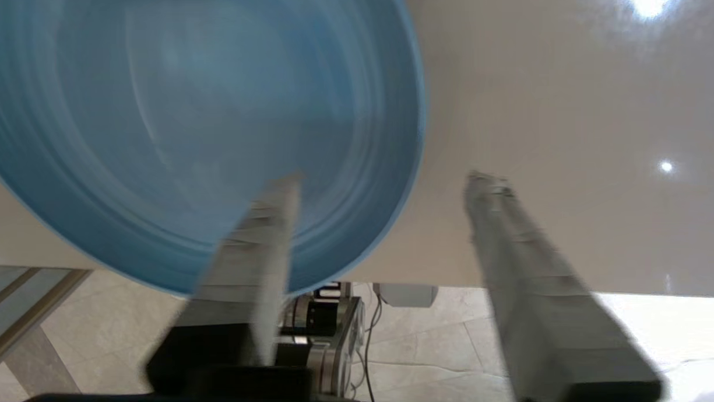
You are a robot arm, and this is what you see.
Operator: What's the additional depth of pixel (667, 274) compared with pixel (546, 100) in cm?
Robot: ~3.7cm.
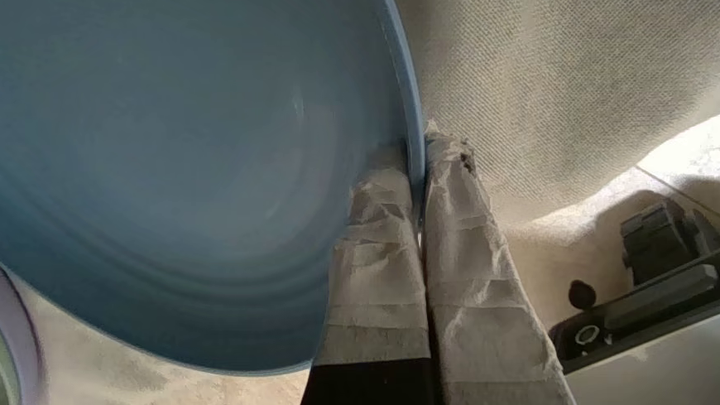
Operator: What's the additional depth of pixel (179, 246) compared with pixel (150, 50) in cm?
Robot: ~3.2cm.
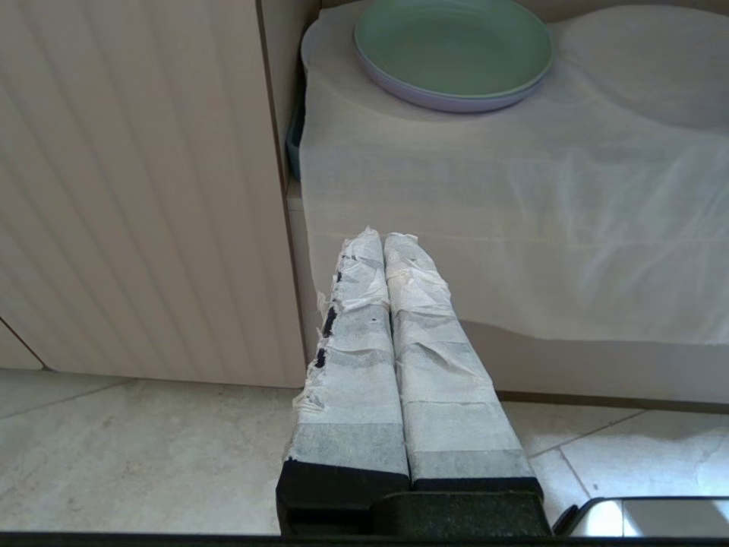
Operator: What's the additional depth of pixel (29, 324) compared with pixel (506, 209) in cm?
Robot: ~17.3cm.
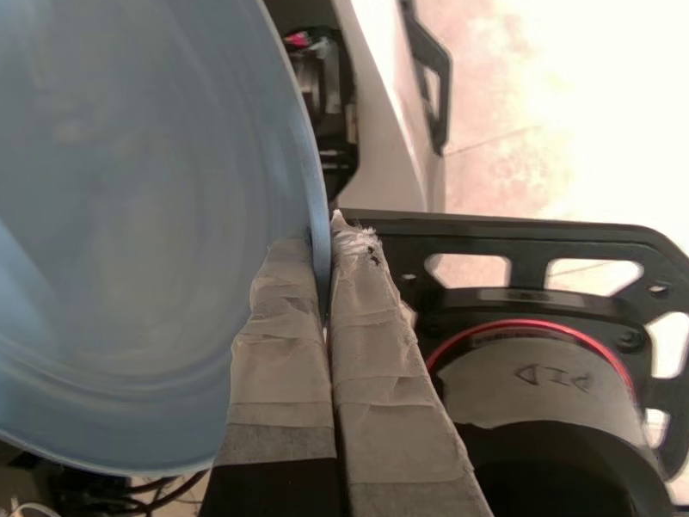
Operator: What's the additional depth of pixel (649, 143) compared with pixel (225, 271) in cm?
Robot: ~91.1cm.
